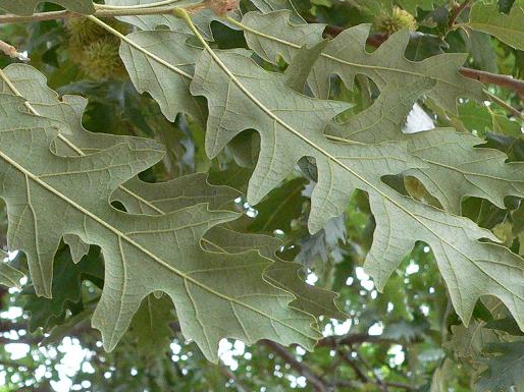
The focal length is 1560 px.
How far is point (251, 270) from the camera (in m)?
0.352
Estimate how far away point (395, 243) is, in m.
0.373
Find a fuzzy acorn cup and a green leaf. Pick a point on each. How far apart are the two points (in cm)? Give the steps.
Fuzzy acorn cup: pixel (95, 48), depth ≈ 56.4 cm
Green leaf: pixel (76, 207), depth ≈ 35.6 cm
Gap in the image plane ≈ 4.1 cm
Depth gap = 56.4 − 35.6 = 20.8 cm
Distance = √(gap in the image plane² + depth gap²) = √(4.1² + 20.8²) = 21.2 cm
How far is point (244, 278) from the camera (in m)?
0.352
